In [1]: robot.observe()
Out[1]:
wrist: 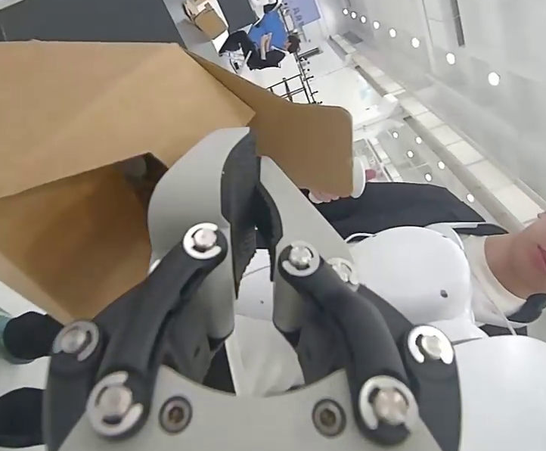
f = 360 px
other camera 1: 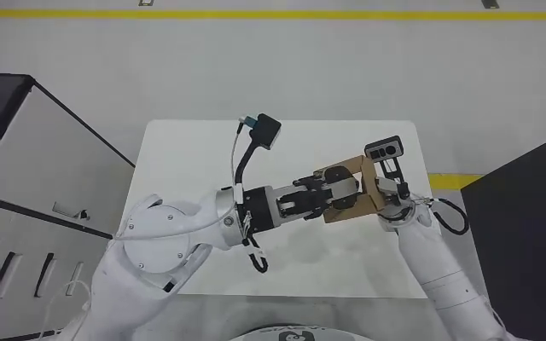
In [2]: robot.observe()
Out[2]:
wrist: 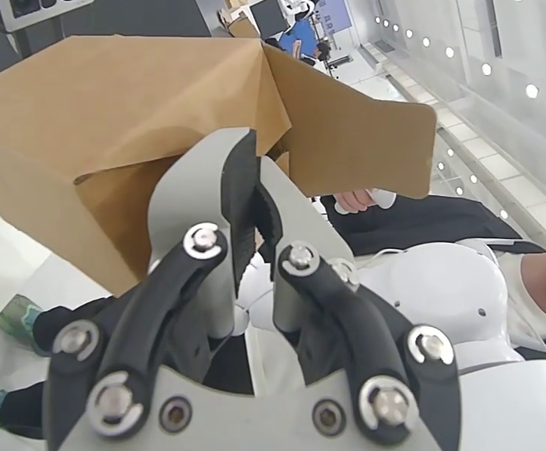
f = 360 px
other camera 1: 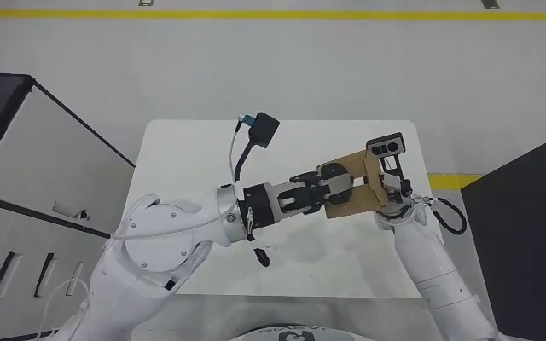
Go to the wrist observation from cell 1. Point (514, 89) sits 6.66 metres from the camera.
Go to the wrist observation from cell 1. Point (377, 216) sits 0.74 metres from the camera.
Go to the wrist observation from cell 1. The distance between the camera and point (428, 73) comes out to 8.12 metres.
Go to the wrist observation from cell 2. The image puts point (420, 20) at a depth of 7.62 metres.
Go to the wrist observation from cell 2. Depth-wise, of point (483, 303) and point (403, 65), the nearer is point (483, 303).
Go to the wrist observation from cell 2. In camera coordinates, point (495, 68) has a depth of 7.01 metres.
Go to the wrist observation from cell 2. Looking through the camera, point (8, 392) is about 1.03 metres away.
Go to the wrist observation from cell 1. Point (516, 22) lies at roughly 5.81 metres from the camera.
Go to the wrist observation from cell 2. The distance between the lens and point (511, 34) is 6.28 metres.
